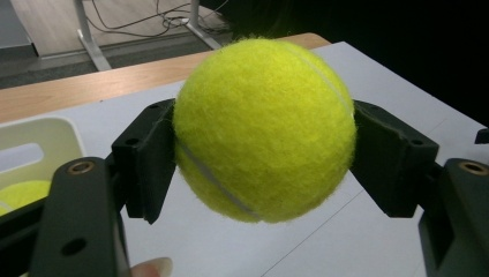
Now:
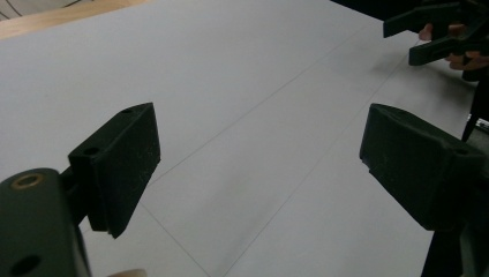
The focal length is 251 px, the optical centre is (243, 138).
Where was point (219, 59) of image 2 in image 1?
hidden
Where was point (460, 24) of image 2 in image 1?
out of view
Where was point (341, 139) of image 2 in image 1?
hidden
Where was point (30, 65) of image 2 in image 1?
hidden
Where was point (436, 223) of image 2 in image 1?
on the gripper
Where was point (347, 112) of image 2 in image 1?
hidden
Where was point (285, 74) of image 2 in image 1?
hidden
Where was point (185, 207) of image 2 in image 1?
out of view
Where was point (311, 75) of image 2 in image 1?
hidden
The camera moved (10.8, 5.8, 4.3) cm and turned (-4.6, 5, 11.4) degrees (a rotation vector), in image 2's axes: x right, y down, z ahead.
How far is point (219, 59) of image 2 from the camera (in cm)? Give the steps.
Match in image 1: hidden, so can't triangulate
Estimated depth ≈ 34.0 cm
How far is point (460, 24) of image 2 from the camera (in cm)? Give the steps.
Match in image 1: out of view, so can't triangulate
Estimated depth ≈ 32.0 cm
